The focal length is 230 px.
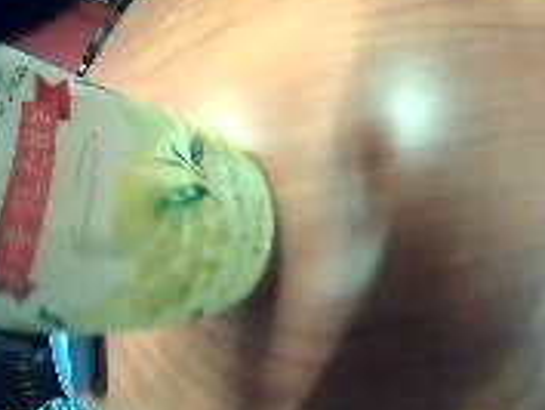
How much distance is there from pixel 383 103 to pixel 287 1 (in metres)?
0.071

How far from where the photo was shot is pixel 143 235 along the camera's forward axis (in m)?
0.037

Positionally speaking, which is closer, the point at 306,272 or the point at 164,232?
the point at 164,232

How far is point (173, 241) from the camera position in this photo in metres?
0.042

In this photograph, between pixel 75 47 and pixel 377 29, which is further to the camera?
pixel 75 47

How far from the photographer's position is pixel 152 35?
19.8 centimetres

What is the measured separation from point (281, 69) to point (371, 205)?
0.057 m

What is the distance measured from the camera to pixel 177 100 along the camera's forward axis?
0.399 feet

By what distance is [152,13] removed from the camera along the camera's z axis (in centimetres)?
23.6

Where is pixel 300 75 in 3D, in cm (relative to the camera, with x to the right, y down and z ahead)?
(1.0, -4.3, 6.9)

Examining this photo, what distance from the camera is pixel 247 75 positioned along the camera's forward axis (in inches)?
3.37

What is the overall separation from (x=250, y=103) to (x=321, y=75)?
0.098 ft

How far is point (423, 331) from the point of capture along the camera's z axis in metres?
0.042

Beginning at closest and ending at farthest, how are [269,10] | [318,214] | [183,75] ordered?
1. [318,214]
2. [269,10]
3. [183,75]

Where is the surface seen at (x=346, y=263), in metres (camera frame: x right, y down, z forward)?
(0.018, 0.014, 0.055)

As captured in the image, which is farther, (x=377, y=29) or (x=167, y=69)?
(x=167, y=69)

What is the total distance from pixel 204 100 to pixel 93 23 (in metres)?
1.632

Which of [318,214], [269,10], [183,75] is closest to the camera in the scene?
[318,214]

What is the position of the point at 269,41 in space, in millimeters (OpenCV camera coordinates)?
(-1, -67, 81)

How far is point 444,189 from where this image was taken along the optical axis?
0.142 feet

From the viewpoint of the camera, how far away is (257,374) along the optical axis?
6.6cm

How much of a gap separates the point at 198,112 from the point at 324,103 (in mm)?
68

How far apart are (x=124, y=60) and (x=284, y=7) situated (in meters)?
0.306
